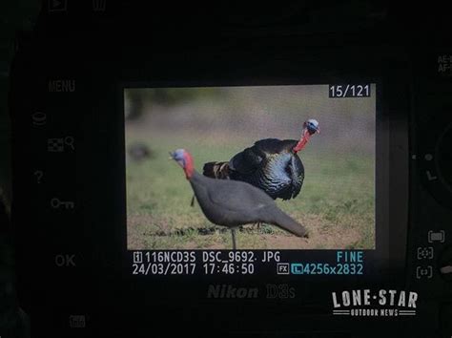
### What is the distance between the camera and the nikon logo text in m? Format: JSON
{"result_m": 0.260}

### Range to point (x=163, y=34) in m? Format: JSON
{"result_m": 0.257}

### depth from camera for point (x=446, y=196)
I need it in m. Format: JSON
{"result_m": 0.256}

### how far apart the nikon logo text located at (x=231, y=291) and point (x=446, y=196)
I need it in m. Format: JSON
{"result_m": 0.056}

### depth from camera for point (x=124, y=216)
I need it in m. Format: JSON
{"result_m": 0.258}

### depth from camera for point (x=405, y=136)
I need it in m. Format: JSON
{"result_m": 0.255}

